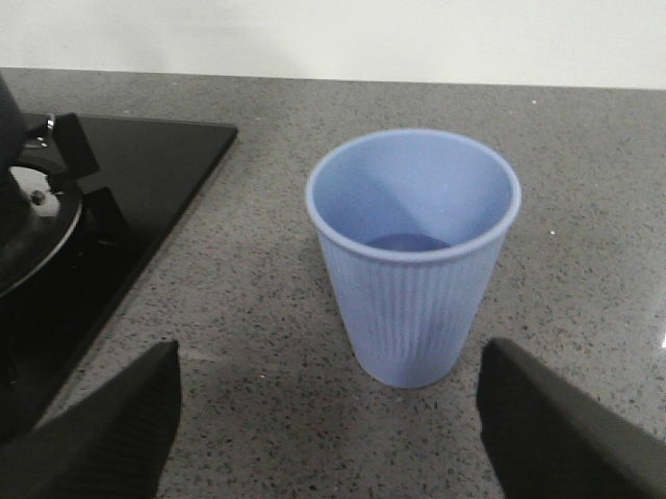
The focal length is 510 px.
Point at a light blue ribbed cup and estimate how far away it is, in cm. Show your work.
Location: (396, 197)
Edge pixels: (352, 345), (439, 131)
Size in the image = sqrt((439 - 352)^2 + (345 - 131)^2) = 231 px
True size: about 10.7 cm
Depth = focal length * true size / size in the image = 510 * 10.7 / 231 = 23.6 cm
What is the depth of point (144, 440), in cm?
9.3
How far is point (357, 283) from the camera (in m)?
0.193
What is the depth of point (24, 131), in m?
0.334
